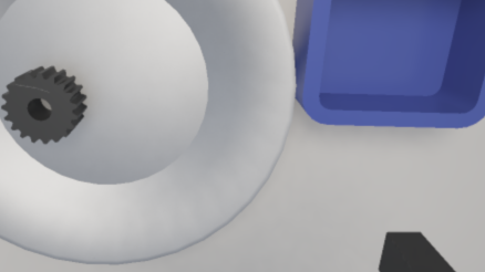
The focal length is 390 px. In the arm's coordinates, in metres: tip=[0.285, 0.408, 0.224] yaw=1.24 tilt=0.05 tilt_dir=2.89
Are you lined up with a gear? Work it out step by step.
Gear: at (35, 112)
Going straight down, the gripper lands at: (187, 98)
Gap right in the picture ~ -0.081 m
Gap up in the picture ~ -0.005 m
Picture right, in the arm's axes = (cos(yaw), sin(yaw)) = (cos(1.24), sin(1.24)) = (0.325, 0.946)
Picture up, in the arm's axes = (-sin(yaw), cos(yaw)) = (-0.946, 0.325)
Move = gap right * picture right + gap up * picture up = -0.081 * (0.325, 0.946) + (-0.005) * (-0.946, 0.325) = (-0.022, -0.078) m
New position = tip + move = (0.285, 0.408) + (-0.022, -0.078) = (0.263, 0.330) m
Length of the move = sqrt((-0.022)**2 + (-0.078)**2) = 0.081 m
Lined up (within 0.02 m)? 0.081 >= 0.02, so no
